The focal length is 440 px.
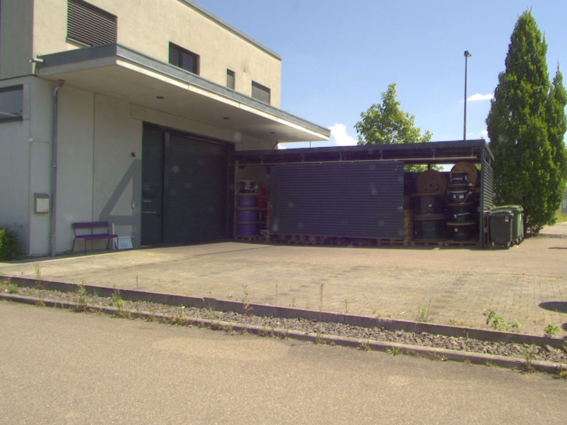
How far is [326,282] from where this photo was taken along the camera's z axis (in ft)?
27.6

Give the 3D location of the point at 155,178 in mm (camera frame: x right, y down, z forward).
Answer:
(-4590, -1215, 16713)

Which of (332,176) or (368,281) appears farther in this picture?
(332,176)

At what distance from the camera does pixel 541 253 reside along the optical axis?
12.4 meters

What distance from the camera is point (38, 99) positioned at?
42.0 feet

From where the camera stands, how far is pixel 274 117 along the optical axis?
56.7 ft

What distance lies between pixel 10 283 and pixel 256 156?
39.6 feet

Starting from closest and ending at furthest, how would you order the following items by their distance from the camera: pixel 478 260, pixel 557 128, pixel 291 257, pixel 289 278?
pixel 289 278 < pixel 478 260 < pixel 291 257 < pixel 557 128

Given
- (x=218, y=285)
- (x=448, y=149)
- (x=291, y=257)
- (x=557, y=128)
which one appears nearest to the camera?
(x=218, y=285)

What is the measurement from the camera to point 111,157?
14.8m

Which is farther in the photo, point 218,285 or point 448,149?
point 448,149

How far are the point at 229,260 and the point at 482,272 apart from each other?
6.32 m

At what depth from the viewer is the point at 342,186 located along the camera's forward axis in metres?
16.7

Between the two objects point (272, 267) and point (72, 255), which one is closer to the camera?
point (272, 267)

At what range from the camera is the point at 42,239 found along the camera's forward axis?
13.0 meters

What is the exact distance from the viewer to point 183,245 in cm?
1674

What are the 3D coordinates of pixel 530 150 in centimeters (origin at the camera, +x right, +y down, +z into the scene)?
(1000, -242, 1687)

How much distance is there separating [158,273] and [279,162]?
12.6m

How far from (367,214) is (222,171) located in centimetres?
717

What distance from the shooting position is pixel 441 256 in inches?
487

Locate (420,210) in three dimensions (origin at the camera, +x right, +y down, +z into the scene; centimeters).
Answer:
(501, -7, 1567)

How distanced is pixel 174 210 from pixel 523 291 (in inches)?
527

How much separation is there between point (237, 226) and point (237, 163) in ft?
8.98
